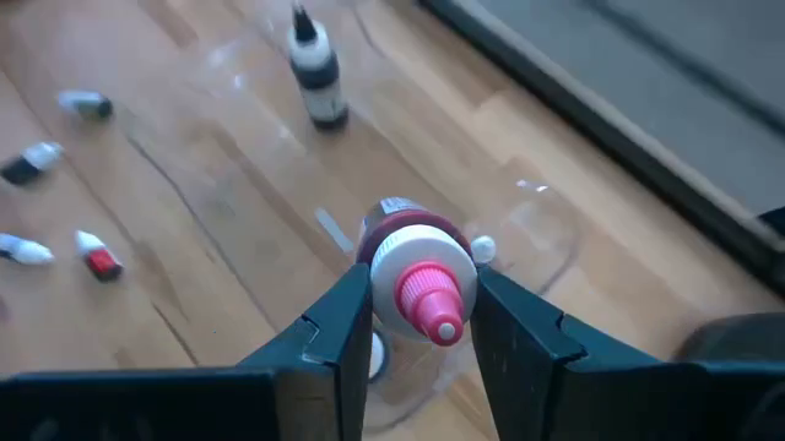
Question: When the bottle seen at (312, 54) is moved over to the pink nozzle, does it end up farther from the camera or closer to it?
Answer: closer

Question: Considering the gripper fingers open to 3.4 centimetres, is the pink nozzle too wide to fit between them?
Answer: No

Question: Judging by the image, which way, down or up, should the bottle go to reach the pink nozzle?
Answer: down

